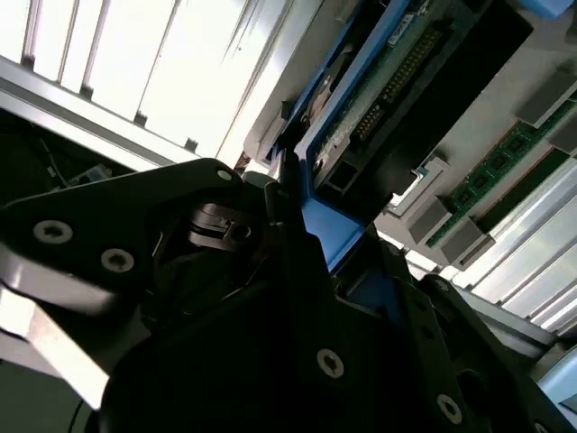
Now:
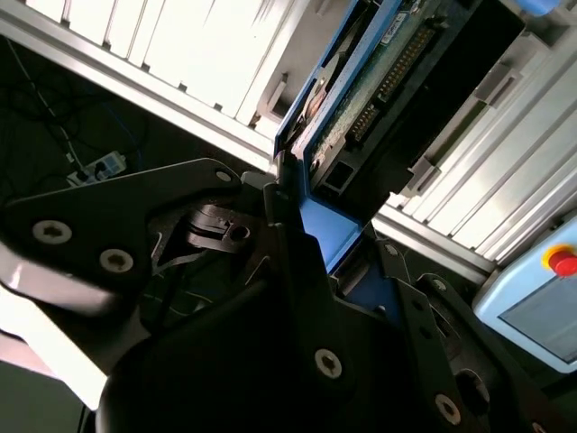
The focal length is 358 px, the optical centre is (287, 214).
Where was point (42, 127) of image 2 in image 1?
[20, 139]
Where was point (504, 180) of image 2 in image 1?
out of view
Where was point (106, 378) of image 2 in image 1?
on the gripper
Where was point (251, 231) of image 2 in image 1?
moved
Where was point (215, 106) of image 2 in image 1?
[188, 145]
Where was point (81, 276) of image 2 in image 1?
on the gripper
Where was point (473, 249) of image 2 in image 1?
[528, 318]
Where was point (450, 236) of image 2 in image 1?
[499, 304]
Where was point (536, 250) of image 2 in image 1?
out of view
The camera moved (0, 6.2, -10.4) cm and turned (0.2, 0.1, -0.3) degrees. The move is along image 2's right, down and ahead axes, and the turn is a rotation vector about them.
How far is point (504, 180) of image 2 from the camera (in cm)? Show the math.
Match in image 1: out of view, so can't triangulate
Depth ≈ 40.9 cm
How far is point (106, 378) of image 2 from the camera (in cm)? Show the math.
Match in image 1: it moves with the camera, so can't triangulate
Depth ≈ 5.9 cm
